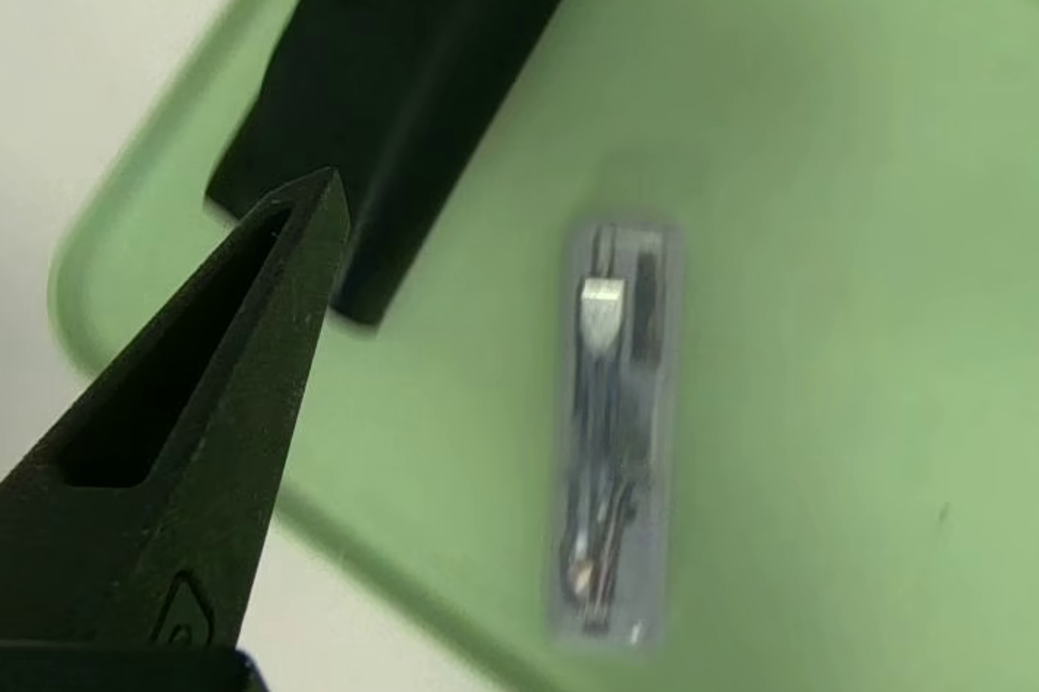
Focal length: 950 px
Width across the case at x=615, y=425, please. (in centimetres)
3.3 centimetres.

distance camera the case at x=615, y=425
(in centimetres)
28.3 centimetres.

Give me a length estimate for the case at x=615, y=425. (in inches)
4.9 inches.

